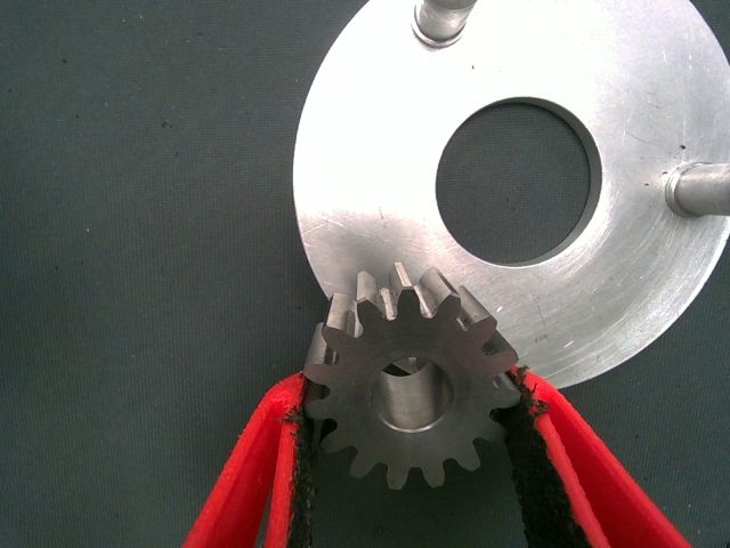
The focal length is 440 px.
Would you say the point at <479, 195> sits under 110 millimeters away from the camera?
Nope
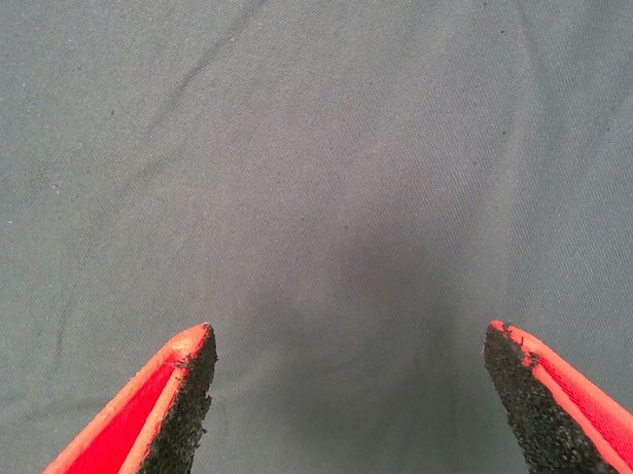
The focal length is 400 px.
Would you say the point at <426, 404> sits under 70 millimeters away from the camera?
Nope
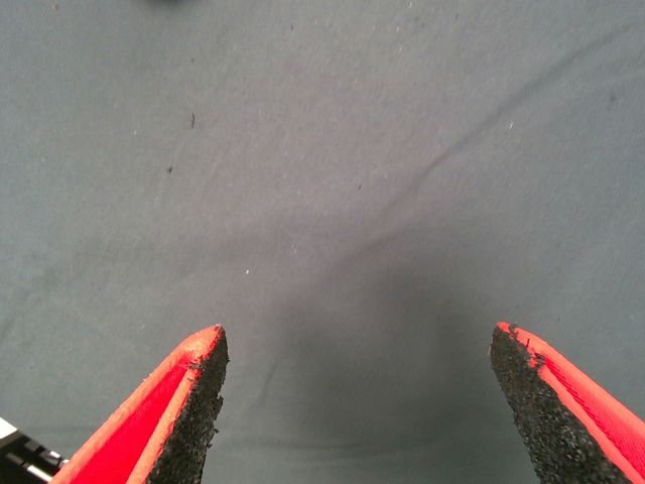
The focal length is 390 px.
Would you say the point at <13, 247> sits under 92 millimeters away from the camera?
Nope
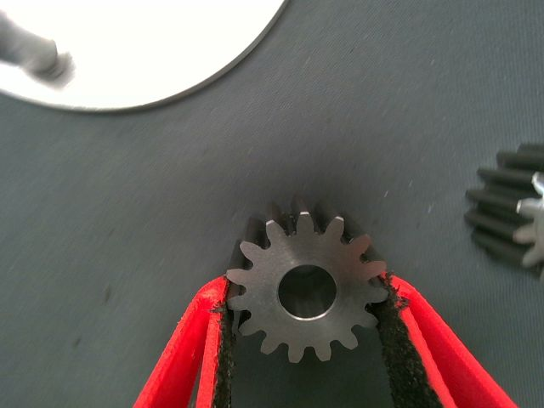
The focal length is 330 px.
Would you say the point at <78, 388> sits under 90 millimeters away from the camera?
Nope
